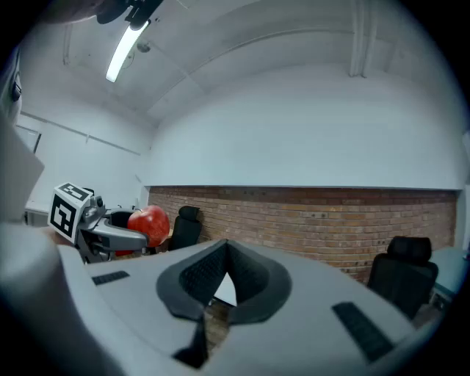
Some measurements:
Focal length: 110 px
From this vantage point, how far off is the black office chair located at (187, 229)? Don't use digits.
One thousand one hundred eighty-six millimetres
